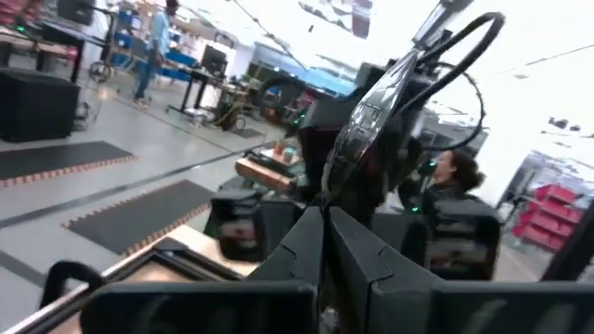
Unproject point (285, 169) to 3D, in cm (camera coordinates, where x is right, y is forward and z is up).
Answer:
(-8.4, 187.2, 0.1)

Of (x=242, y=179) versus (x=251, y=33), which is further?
(x=251, y=33)

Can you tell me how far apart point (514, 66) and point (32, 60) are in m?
5.965

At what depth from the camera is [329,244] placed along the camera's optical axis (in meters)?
0.093

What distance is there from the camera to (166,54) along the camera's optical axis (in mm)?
5431

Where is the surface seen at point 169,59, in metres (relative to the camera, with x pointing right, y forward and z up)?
(-2.371, 5.465, 2.006)

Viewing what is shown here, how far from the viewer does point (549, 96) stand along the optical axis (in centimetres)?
418.1

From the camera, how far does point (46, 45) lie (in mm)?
2917

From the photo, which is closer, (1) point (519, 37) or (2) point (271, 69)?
(1) point (519, 37)

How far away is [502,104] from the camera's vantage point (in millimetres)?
4423

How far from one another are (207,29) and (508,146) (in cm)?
540.5

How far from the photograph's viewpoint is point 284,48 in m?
5.433

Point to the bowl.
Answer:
(372, 139)

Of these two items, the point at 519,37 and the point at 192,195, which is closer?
the point at 192,195

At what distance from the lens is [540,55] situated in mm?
4084

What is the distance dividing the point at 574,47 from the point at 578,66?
263 millimetres

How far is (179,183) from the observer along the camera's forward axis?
318.3 cm

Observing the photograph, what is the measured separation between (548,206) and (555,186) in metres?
0.331
